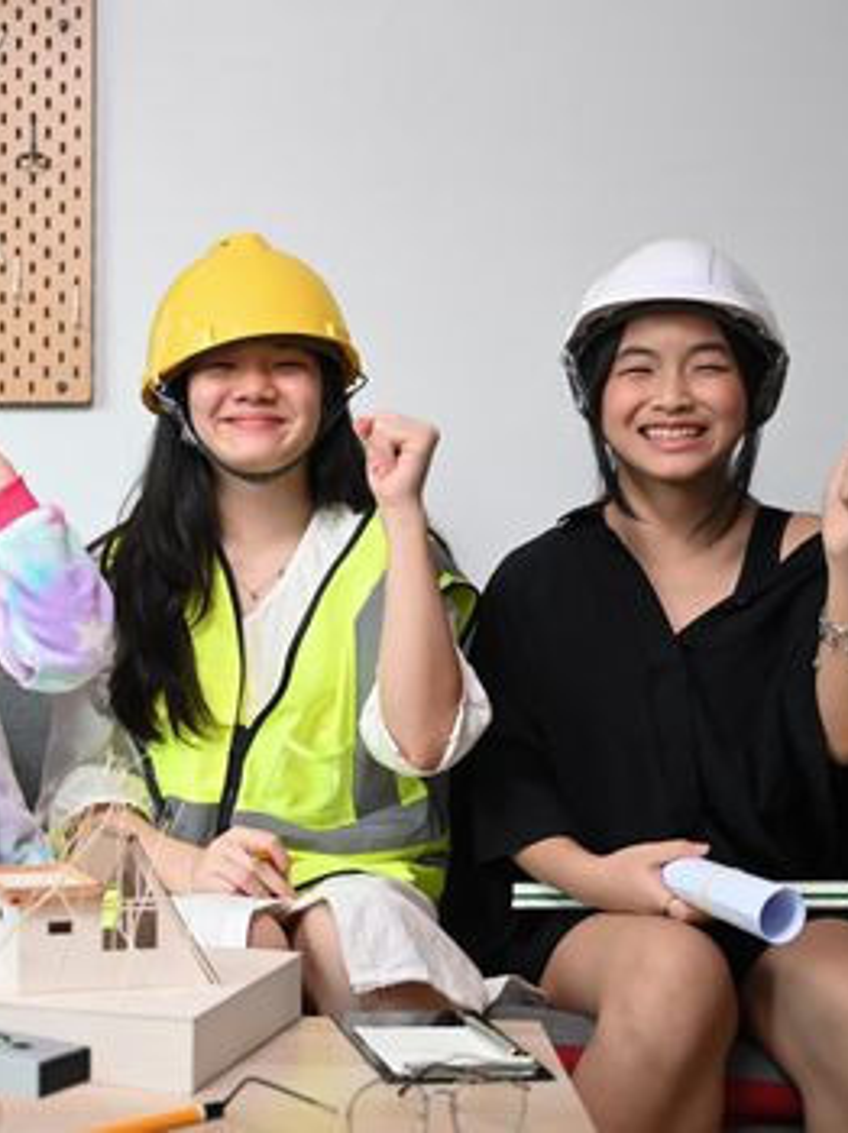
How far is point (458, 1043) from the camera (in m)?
1.330
